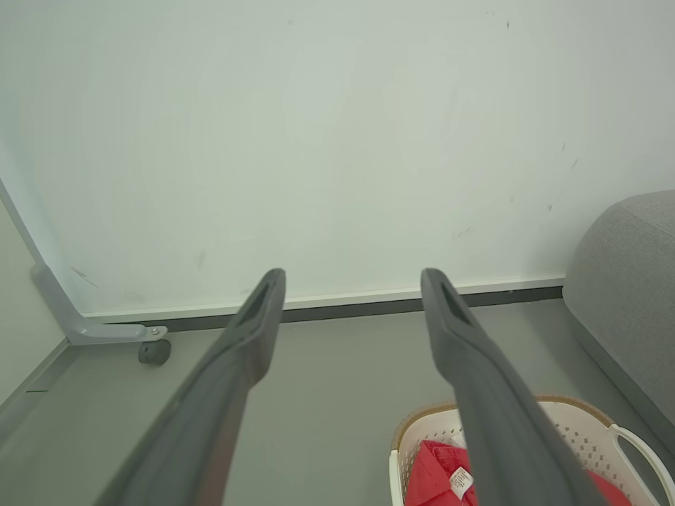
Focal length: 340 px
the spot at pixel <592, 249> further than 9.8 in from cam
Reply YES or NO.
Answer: YES
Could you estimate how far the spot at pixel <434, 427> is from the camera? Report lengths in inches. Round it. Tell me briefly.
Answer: Maybe 18 in.
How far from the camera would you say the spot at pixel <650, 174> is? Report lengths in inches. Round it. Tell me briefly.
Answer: It's 27 in away.
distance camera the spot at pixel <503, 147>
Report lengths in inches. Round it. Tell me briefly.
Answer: 26 in from the camera.
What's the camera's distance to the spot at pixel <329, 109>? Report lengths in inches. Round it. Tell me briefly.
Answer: Close to 25 in.
